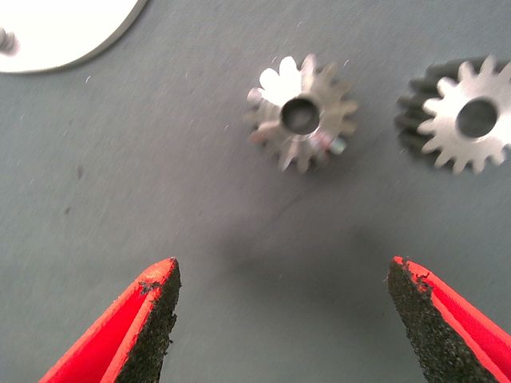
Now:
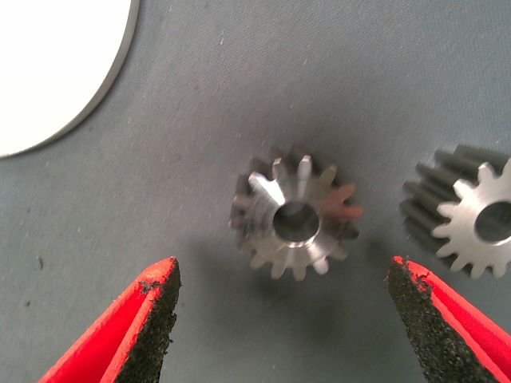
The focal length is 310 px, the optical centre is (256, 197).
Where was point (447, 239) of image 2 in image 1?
[431, 136]
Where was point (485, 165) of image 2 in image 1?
[465, 64]
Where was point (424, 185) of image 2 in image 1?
[416, 99]
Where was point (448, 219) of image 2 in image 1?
[432, 116]
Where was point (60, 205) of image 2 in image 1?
[97, 117]
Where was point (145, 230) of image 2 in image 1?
[170, 141]
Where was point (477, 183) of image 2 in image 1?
[457, 81]
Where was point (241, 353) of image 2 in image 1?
[251, 260]
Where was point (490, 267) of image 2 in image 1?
[470, 164]
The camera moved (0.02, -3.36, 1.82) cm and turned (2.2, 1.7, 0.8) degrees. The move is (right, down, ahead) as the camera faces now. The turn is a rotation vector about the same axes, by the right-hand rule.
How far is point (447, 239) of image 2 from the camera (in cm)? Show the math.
In image 1: (431, 136)
Lens distortion: small
With the camera's turn undone = (431, 136) rotated by (-2.2, -1.7, -0.8) degrees = (417, 147)
Shift in y = 147 - 239 = -92 px
Pixels from centre = 147 - 197 = -50 px
Depth = (focal length * move down - pixels from centre * move ahead) / shift = (310 * (-3.36) - (-50) * 1.82) / (-92) = (-1041.6 - (-91)) / (-92) = -950.6 / (-92) = 10.3 cm
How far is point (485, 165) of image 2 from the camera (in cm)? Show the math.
In image 1: (465, 64)
Lens distortion: small
With the camera's turn undone = (465, 64) rotated by (-2.2, -1.7, -0.8) degrees = (447, 78)
Shift in y = 78 - 165 = -87 px
Pixels from centre = 78 - 197 = -119 px
Depth = (focal length * move down - pixels from centre * move ahead) / shift = (310 * (-3.36) - (-119) * 1.82) / (-87) = (-1041.6 - (-216.58)) / (-87) = -825.02 / (-87) = 9.5 cm
